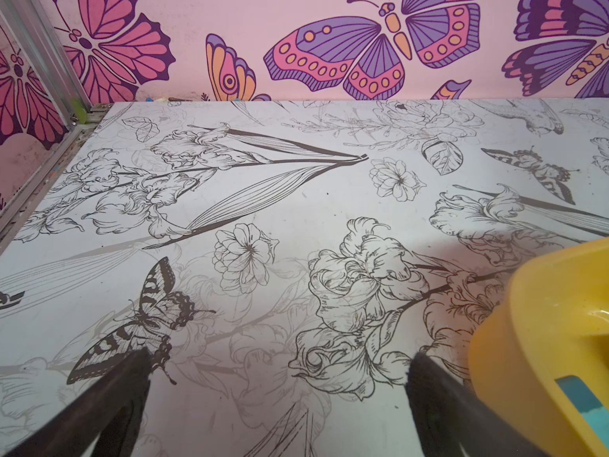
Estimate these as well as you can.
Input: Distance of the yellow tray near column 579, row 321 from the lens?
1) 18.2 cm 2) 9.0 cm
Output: 1
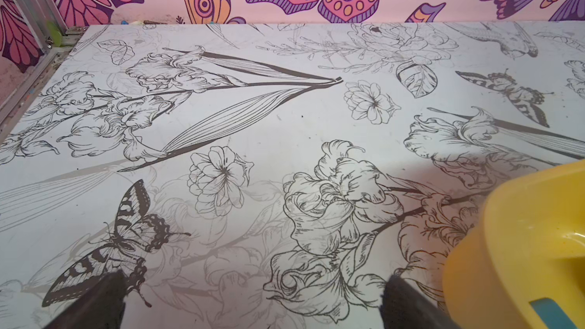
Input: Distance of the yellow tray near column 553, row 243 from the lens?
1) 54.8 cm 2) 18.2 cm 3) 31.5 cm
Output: 2
